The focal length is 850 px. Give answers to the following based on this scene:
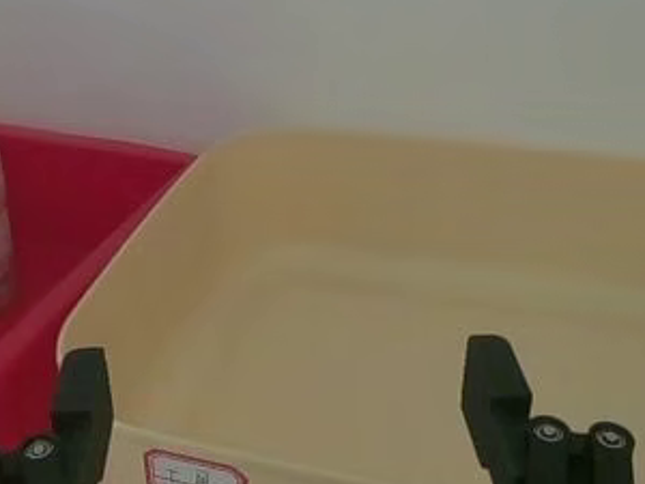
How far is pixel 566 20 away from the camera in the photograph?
1.332ft

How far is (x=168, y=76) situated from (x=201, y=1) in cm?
4.8

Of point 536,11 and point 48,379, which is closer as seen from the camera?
point 48,379

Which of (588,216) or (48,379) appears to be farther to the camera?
(588,216)

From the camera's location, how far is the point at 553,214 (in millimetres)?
447

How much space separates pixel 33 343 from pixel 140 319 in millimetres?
71

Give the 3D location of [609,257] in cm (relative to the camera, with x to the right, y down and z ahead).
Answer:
(14.7, 0.7, 45.0)

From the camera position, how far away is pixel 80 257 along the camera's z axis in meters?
0.461

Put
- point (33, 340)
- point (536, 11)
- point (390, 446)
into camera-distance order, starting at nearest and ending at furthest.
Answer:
point (33, 340) → point (390, 446) → point (536, 11)

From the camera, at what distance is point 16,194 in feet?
1.527

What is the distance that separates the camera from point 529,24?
41.1 centimetres

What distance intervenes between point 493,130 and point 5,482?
0.346m

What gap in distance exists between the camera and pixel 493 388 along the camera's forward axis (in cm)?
16.4

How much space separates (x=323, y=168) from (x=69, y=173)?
138 millimetres

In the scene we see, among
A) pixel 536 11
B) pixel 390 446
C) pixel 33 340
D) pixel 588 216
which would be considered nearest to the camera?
pixel 33 340

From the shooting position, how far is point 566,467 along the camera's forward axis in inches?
5.85

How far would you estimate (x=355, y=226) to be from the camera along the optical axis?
0.470 m

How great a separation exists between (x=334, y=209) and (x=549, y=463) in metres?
0.326

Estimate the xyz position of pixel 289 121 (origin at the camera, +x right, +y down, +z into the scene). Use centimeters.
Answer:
(-1.9, -6.7, 46.3)

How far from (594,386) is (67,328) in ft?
0.787

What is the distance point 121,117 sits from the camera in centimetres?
48.0

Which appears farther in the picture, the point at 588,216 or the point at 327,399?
the point at 588,216

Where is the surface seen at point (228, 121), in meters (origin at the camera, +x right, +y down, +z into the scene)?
(-0.053, -0.068, 0.470)
